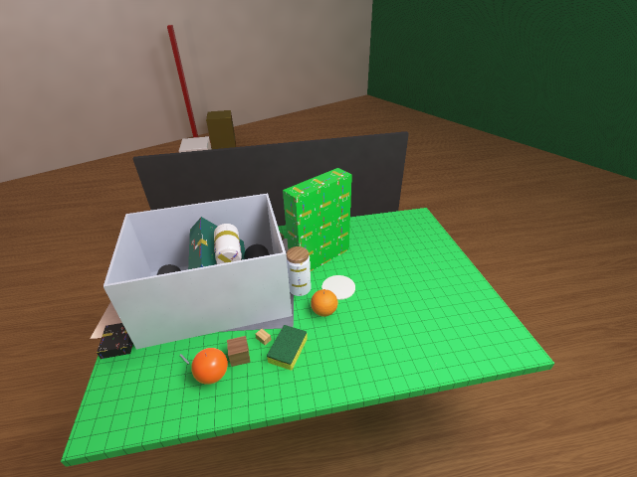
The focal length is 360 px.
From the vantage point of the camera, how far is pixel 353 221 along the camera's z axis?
134.6cm

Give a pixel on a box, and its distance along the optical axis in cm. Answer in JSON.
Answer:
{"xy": [319, 216], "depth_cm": 102.9}

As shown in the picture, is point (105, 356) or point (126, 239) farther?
point (126, 239)

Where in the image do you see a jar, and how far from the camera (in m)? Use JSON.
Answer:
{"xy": [227, 243], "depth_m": 0.902}

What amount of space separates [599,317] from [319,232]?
1.72 meters

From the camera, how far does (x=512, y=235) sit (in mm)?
2448

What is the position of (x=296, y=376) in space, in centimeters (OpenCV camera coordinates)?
(-5.2, 32.2, 83.6)

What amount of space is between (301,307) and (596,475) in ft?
4.17

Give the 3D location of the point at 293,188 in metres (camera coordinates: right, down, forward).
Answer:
(-0.069, -0.137, 0.977)

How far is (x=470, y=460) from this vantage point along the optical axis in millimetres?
1336

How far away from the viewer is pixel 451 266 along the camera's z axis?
1129 mm

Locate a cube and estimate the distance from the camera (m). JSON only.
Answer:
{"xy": [238, 351], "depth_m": 0.840}

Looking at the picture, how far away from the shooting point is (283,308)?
95.4 centimetres

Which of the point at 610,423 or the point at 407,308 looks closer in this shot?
the point at 407,308

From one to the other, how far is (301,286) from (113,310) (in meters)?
0.53

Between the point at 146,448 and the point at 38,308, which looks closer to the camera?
the point at 146,448

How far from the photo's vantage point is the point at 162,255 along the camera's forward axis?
110.6 cm

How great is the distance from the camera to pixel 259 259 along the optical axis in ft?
2.75

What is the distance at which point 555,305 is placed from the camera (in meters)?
1.93

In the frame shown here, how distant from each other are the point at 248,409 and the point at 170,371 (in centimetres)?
22.2
